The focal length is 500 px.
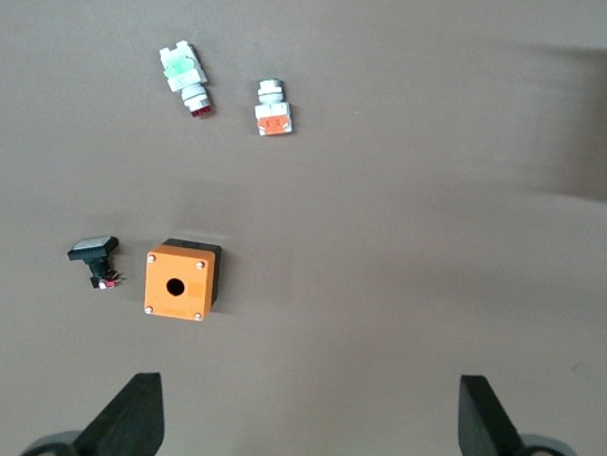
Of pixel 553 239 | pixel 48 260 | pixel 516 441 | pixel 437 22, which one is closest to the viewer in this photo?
pixel 516 441

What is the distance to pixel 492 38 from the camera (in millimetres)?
560

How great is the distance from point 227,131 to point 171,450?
454 mm

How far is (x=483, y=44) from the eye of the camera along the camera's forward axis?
0.563 meters

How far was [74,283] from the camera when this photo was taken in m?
0.683

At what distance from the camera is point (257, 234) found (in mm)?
643

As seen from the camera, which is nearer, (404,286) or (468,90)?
(468,90)

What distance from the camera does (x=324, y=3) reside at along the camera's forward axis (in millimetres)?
570

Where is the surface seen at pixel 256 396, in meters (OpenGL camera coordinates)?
(-0.063, -0.230, -0.698)

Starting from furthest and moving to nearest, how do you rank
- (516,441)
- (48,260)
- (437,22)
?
(48,260)
(437,22)
(516,441)

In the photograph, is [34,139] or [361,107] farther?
[34,139]

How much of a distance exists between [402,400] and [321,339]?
0.465 feet

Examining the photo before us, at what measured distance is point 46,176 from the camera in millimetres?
652

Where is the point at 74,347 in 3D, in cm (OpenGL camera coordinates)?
(-30.8, -16.1, -70.6)

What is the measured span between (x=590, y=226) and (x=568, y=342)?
6.17 inches

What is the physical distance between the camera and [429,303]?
643 millimetres

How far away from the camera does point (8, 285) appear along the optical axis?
69.2 cm

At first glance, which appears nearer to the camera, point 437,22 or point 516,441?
point 516,441

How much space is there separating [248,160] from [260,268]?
139mm

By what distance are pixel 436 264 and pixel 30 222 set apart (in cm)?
52.2

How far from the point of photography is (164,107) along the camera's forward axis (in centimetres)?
61.7

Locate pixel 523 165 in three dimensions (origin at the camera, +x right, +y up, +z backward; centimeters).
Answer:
(26.8, 7.6, -59.0)

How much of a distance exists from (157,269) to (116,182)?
0.131m
